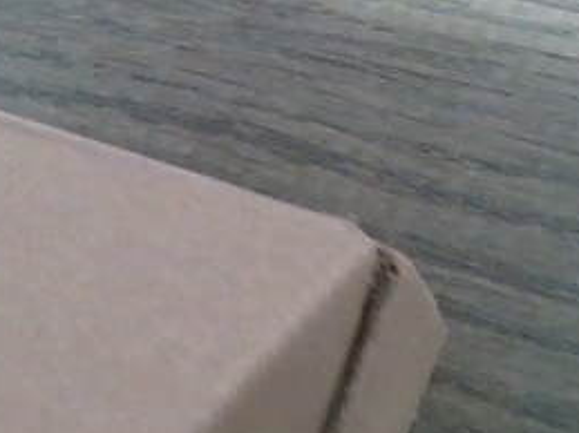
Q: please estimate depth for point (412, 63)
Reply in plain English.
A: Along the camera's viewing axis, point (412, 63) is 20.5 cm out.
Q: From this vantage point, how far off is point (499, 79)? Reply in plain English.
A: The camera depth at point (499, 79) is 20.0 cm.
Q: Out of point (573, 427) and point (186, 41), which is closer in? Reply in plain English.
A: In the depth comparison of point (573, 427) and point (186, 41), the closer one is point (573, 427).
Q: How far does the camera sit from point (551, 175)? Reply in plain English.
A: The z-distance from the camera to point (551, 175) is 19.4 cm.
